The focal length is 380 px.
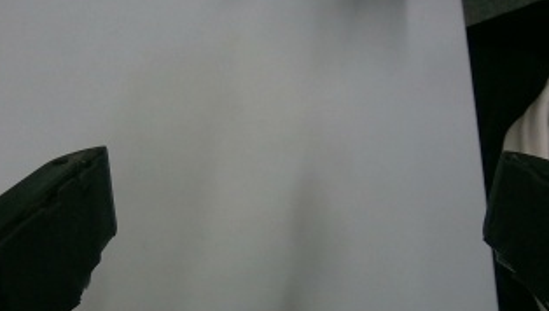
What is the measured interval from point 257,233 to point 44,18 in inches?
8.69

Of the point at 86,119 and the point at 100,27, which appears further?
the point at 100,27

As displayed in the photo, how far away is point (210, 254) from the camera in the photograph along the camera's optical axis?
0.654 ft

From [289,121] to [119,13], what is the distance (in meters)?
0.152

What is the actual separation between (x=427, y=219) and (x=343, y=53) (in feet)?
0.401

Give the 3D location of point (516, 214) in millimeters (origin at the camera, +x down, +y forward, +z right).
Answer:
(12, 78, 49)

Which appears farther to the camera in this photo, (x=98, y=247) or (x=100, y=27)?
(x=100, y=27)

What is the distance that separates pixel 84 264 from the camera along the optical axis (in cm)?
8.0

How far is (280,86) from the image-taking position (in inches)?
9.74

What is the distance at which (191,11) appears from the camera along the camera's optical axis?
0.900 ft

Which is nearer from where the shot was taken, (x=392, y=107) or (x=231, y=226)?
(x=231, y=226)

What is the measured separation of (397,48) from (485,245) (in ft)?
0.453

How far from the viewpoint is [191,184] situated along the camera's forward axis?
8.51 inches

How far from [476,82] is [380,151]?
159 millimetres

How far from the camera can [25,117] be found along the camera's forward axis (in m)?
0.231

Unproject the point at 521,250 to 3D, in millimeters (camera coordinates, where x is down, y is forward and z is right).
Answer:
(19, 77, 50)

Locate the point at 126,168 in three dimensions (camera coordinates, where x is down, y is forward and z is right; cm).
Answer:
(0.8, 21.9, -8.6)

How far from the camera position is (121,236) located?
201mm

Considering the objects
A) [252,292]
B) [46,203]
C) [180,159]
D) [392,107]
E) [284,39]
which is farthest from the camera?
[284,39]

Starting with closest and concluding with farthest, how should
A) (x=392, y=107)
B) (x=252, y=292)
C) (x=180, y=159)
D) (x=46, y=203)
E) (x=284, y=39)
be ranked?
(x=46, y=203) → (x=252, y=292) → (x=180, y=159) → (x=392, y=107) → (x=284, y=39)

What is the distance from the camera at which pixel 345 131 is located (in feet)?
0.767

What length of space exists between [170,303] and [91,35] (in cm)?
19.0

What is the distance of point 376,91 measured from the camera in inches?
9.75
